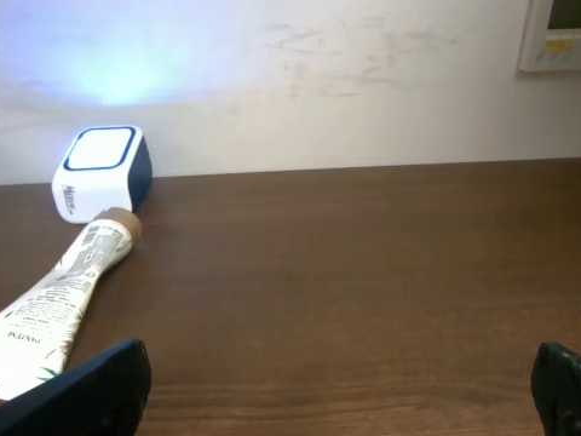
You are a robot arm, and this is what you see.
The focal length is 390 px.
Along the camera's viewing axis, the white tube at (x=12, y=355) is 28.1 centimeters out.
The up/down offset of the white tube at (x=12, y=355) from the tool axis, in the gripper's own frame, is 13.7 centimeters down.
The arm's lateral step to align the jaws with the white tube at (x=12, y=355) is 23.7 centimeters to the left.
